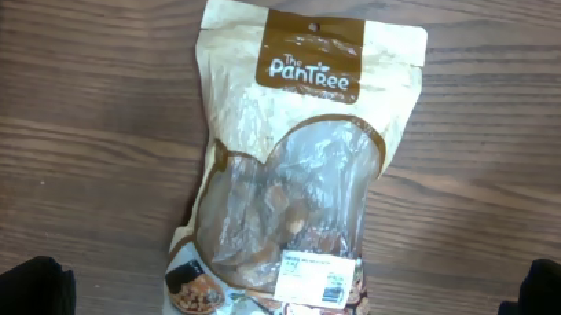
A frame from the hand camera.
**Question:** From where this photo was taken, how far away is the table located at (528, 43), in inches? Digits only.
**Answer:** 13.3

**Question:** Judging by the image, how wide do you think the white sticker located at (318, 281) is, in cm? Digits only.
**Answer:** 5.1

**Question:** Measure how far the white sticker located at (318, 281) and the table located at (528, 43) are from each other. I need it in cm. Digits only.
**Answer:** 23.7

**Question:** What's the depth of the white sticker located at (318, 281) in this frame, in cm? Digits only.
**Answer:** 29.6

